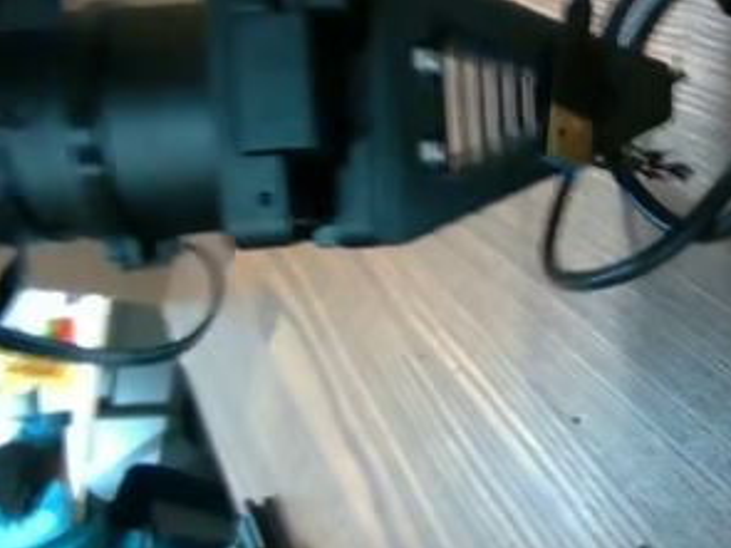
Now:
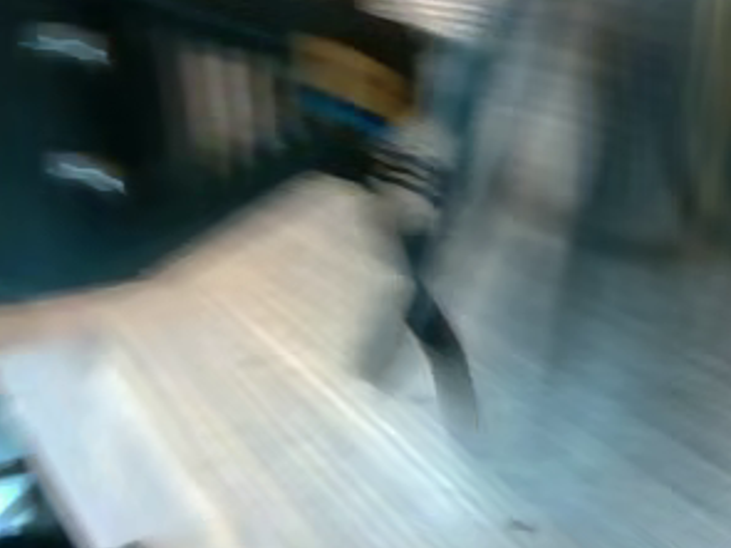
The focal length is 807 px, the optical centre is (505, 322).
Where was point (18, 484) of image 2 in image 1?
[160, 425]
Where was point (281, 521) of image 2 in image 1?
[415, 503]
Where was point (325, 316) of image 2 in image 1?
[492, 327]
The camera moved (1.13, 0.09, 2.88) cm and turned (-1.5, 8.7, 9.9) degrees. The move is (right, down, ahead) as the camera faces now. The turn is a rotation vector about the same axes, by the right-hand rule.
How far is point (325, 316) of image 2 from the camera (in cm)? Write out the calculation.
In image 1: (492, 327)
Lens distortion: small
Corrected for the turn = (492, 327) rotated by (1.5, -8.7, -9.9) degrees = (368, 319)
Shift in x = 368 − 325 = 43 px
Pixels from centre = 368 − 505 = -137 px
Depth = (focal length × move right − pixels from centre × move ahead) ÷ shift = (807 × 1.13 − (-137) × 2.88) ÷ 43 = (911.91 − (-394.56)) ÷ 43 = 1306.47 ÷ 43 = 30.4 cm
